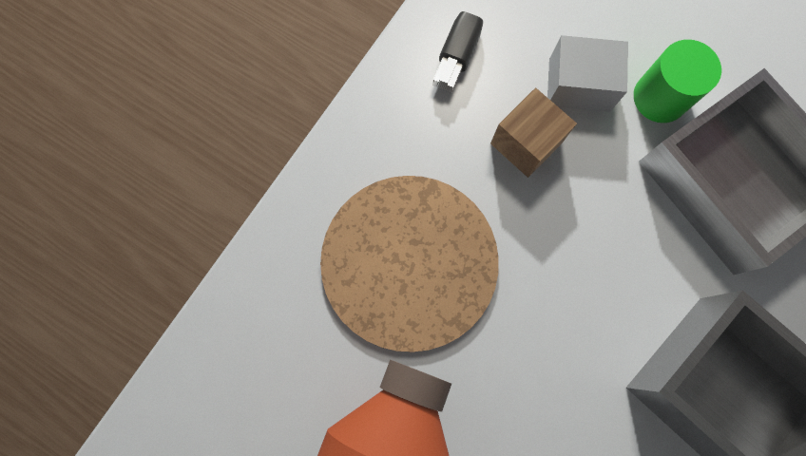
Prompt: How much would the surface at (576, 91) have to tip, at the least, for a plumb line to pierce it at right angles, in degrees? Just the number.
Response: 89

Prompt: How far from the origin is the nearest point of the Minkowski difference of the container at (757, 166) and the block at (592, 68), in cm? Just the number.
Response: 3

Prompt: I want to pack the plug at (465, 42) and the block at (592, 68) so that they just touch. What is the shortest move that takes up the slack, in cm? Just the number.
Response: 4

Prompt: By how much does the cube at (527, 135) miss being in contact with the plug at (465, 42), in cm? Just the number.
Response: 3

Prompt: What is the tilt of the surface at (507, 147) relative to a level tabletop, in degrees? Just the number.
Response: 90

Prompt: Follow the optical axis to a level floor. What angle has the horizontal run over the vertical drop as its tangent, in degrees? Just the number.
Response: 12

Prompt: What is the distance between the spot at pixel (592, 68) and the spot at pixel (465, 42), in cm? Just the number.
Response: 7

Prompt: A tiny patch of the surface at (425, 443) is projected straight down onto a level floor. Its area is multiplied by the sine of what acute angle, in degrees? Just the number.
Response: 45

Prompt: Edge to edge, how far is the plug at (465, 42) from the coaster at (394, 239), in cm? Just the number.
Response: 5

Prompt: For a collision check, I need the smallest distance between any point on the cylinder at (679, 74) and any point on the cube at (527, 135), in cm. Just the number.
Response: 5

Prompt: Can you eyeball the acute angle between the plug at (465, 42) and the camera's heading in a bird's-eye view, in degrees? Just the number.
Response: 21

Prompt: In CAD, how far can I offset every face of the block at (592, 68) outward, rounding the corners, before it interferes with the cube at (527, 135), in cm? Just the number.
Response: 1

